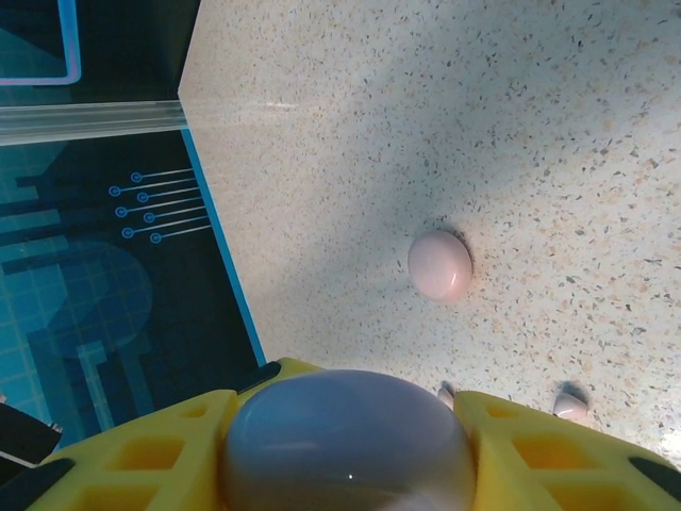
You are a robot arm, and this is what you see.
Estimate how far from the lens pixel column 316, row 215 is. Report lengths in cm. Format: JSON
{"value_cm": 42}

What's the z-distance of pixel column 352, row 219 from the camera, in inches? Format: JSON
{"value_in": 15}

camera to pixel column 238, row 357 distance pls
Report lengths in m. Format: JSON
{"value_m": 0.72}

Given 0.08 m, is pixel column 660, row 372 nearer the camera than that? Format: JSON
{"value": false}

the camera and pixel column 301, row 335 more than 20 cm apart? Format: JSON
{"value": true}

